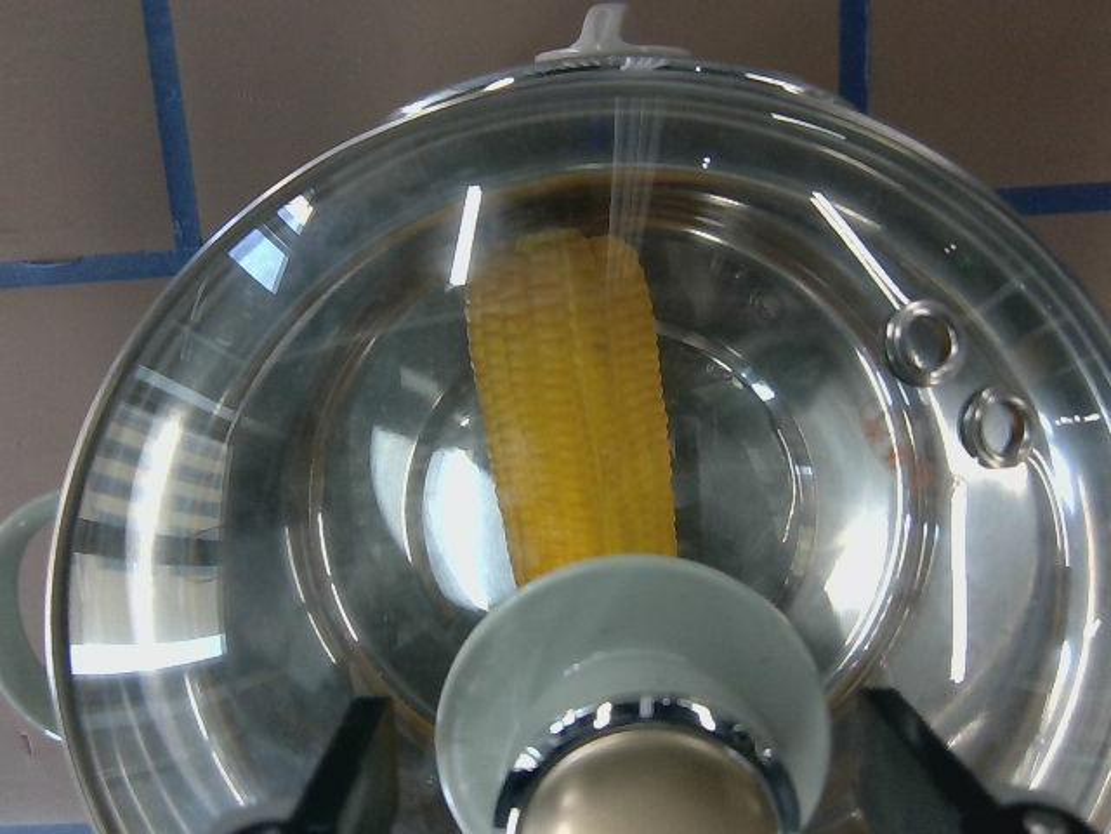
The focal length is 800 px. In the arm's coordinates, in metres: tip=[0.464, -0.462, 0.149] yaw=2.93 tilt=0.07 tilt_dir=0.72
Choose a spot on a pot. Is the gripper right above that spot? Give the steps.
Pot: pixel (309, 556)
Where the gripper would land: (609, 508)
Error right in the picture ≈ -0.088 m
Error up in the picture ≈ 0.009 m (measured parallel to the ground, though from here the point appears below the landing spot)
Picture right, in the arm's axes = (cos(yaw), sin(yaw)) = (cos(2.93), sin(2.93)) = (-0.978, 0.210)
Picture up, in the arm's axes = (-sin(yaw), cos(yaw)) = (-0.210, -0.978)
Move = error right · picture right + error up · picture up = -0.088 · (-0.978, 0.210) + 0.009 · (-0.210, -0.978) = (0.084, -0.027) m
Target = tip + move = (0.464, -0.462) + (0.084, -0.027) = (0.548, -0.489) m
Distance to move = √(0.084² + (-0.027)²) = 0.088 m
Lined up (within 0.02 m)? 0.088 ≥ 0.02, so no
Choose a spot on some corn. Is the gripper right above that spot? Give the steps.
Corn: pixel (561, 325)
Where the gripper would land: (609, 508)
Error right in the picture ≈ -0.012 m
Error up in the picture ≈ 0.075 m
Picture right, in the arm's axes = (cos(yaw), sin(yaw)) = (cos(2.93), sin(2.93)) = (-0.978, 0.210)
Picture up, in the arm's axes = (-sin(yaw), cos(yaw)) = (-0.210, -0.978)
Move = error right · picture right + error up · picture up = -0.012 · (-0.978, 0.210) + 0.075 · (-0.210, -0.978) = (-0.004, -0.076) m
Target = tip + move = (0.464, -0.462) + (-0.004, -0.076) = (0.460, -0.538) m
Distance to move = √((-0.004)² + (-0.076)²) = 0.076 m
Lined up (within 0.02 m)? 0.076 ≥ 0.02, so no
